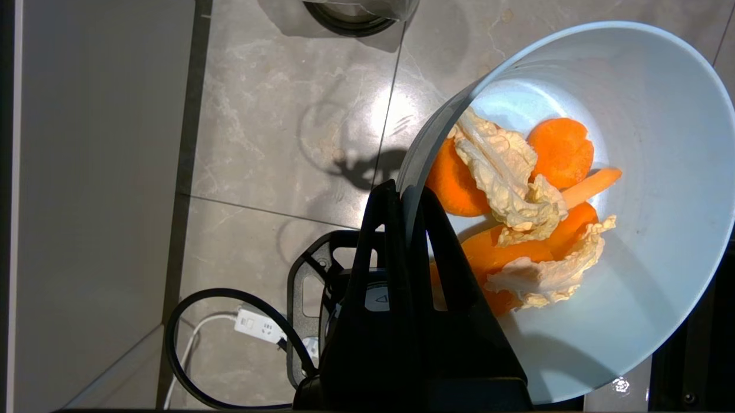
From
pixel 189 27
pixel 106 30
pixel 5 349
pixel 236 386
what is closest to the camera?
pixel 5 349

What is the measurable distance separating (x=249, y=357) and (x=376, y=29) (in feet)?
2.467

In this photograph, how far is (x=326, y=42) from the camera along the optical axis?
2.435 ft

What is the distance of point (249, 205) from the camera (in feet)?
2.620

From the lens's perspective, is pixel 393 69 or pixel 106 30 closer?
pixel 106 30

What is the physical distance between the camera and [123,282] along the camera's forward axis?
58.6cm

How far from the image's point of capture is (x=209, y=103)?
76.3 cm

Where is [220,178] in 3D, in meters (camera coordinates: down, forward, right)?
(-0.058, 0.790, -0.305)

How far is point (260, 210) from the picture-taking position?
0.800m

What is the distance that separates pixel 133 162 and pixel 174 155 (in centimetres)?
11.9

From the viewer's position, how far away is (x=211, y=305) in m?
0.844

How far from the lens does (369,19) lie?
0.716 meters

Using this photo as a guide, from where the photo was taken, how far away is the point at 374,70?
0.751 meters

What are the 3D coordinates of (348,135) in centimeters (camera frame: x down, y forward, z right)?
(-14.4, 77.3, -3.9)

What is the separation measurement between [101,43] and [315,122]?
38.5cm

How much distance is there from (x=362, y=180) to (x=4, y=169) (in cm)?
54.5

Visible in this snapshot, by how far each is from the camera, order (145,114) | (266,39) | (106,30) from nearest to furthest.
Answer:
1. (106,30)
2. (145,114)
3. (266,39)

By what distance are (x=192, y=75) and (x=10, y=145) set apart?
1.455 ft

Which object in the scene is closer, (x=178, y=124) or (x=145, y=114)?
(x=145, y=114)

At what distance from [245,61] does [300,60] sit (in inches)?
4.23

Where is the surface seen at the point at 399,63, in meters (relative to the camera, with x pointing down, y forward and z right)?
(-0.279, 0.749, 0.063)

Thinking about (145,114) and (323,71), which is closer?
(145,114)

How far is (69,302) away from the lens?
47.1 centimetres
